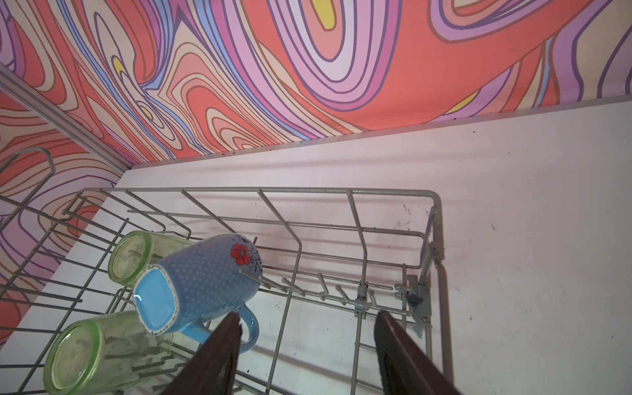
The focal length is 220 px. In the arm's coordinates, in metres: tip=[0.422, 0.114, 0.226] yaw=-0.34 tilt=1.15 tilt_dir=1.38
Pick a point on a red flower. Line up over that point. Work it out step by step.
Red flower: at (240, 254)
Going straight down, the gripper lands at: (361, 357)
Error right in the image: about -0.102 m
Error up in the image: about 0.085 m
Image right, in the arm's axes = (cos(yaw), sin(yaw)) = (cos(-0.34), sin(-0.34)) = (0.943, -0.333)
Image up, in the arm's axes = (-sin(yaw), cos(yaw)) = (0.333, 0.943)
Move = error right * image right + error up * image up = -0.102 * (0.943, -0.333) + 0.085 * (0.333, 0.943) = (-0.068, 0.114) m
Target = tip + move = (0.422, 0.114) + (-0.068, 0.114) = (0.354, 0.228) m
Length of the move = sqrt((-0.068)^2 + 0.114^2) = 0.133 m
Already lined up (within 0.02 m)? 0.133 >= 0.02, so no
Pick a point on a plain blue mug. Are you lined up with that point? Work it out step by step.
Plain blue mug: at (192, 287)
Going straight down, the gripper lands at: (361, 357)
Error right in the image: about -0.114 m
Error up in the image: about 0.041 m
Image right, in the arm's axes = (cos(yaw), sin(yaw)) = (cos(-0.34), sin(-0.34)) = (0.943, -0.333)
Image up, in the arm's axes = (-sin(yaw), cos(yaw)) = (0.333, 0.943)
Move = error right * image right + error up * image up = -0.114 * (0.943, -0.333) + 0.041 * (0.333, 0.943) = (-0.094, 0.077) m
Target = tip + move = (0.422, 0.114) + (-0.094, 0.077) = (0.328, 0.191) m
Length of the move = sqrt((-0.094)^2 + 0.077^2) = 0.122 m
Lined up (within 0.02 m)? 0.122 >= 0.02, so no
